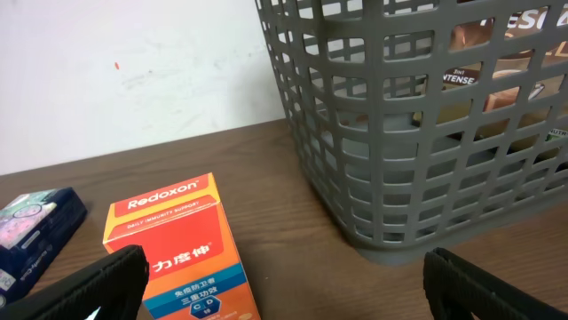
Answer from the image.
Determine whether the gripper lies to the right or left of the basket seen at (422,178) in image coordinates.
Left
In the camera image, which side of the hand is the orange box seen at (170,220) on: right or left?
Left
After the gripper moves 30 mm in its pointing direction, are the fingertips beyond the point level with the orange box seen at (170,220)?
No
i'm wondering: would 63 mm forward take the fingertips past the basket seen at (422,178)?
No
